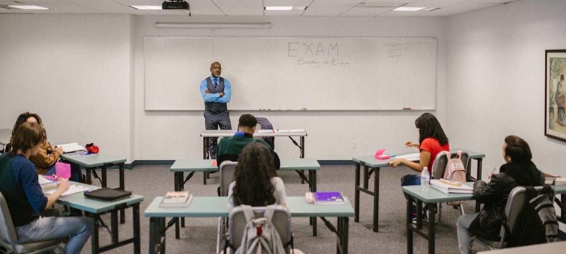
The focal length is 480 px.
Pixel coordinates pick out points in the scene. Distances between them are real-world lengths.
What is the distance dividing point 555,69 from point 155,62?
5538mm

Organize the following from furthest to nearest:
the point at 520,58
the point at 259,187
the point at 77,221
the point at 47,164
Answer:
the point at 520,58 > the point at 47,164 > the point at 77,221 > the point at 259,187

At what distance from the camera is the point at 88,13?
723cm

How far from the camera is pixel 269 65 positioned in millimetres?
7628

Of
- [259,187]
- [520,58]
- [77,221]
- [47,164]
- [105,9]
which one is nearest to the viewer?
[259,187]

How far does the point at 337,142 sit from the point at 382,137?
0.76m

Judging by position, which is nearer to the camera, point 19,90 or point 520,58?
point 520,58

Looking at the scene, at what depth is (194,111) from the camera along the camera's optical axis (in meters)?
7.70

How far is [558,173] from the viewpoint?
488 cm

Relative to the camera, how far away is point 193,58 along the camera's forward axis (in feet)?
24.8

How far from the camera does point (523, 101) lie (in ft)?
18.1

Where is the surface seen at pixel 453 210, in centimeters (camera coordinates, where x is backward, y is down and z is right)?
(-532, 94, 191)

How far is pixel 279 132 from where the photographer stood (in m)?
6.38

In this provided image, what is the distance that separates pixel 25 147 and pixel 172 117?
4.58 meters

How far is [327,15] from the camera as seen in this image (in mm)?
7365

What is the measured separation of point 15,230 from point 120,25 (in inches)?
190

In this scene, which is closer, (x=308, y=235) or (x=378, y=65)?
(x=308, y=235)

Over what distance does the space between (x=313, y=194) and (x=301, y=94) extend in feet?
14.3

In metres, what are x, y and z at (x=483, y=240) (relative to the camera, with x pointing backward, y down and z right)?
(-3.34, 0.80, 1.41)

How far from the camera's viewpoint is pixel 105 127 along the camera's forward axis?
753cm

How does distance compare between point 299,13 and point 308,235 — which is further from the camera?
point 299,13

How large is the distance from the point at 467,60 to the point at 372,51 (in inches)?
57.9

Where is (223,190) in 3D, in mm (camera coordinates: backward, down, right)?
(-3944, 528, -494)
